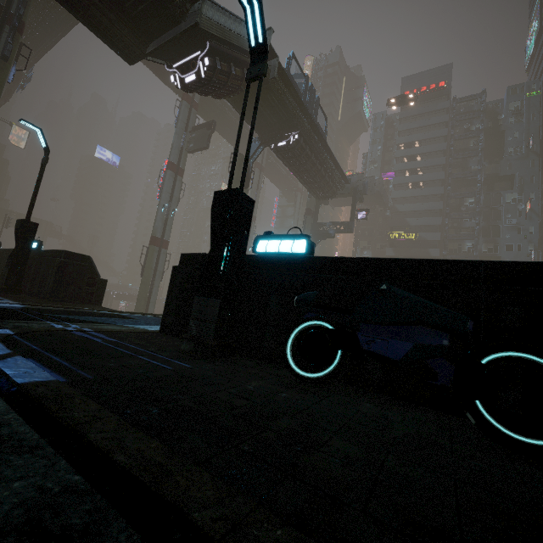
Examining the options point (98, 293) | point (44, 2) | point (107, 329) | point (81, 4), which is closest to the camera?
point (107, 329)

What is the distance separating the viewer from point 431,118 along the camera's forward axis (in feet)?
178

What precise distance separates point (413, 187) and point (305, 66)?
160 feet

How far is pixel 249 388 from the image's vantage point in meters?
3.16

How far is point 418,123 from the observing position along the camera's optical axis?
2179 inches

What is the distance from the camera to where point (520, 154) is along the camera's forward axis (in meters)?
48.0

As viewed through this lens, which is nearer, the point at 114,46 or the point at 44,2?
the point at 114,46

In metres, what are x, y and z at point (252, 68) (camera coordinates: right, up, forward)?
(-0.40, 4.22, 5.64)

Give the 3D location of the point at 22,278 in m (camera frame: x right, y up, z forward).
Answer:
(-9.95, -0.29, 10.84)

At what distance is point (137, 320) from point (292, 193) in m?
60.6

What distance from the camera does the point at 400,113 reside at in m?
57.7

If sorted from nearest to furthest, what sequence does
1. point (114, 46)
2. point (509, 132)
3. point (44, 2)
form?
point (114, 46)
point (44, 2)
point (509, 132)

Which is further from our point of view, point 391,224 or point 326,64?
point 326,64

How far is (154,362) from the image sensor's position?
3646 millimetres

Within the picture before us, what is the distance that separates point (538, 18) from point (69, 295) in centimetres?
9080

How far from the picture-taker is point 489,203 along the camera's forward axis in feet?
161

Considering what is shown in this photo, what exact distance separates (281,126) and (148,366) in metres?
25.2

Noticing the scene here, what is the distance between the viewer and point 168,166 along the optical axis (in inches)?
1234

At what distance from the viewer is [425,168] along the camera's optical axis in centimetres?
5322

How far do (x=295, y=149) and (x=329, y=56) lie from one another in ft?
224

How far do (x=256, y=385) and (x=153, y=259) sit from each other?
2998cm

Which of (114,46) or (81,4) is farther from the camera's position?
(114,46)

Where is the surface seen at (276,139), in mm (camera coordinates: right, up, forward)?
(421, 11898, 24484)
